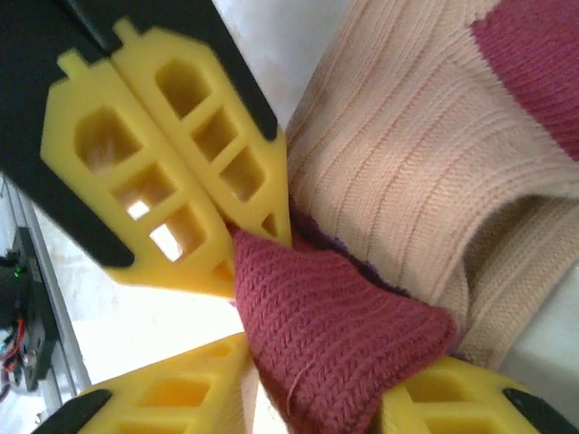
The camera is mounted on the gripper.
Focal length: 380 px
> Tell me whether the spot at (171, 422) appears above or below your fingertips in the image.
Below.
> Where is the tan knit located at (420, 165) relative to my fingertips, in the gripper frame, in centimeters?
right by 2.5 / up by 4.6 / forward by 0.9
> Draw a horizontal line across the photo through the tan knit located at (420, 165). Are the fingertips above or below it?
Below.
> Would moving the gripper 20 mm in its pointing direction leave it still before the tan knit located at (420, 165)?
No.
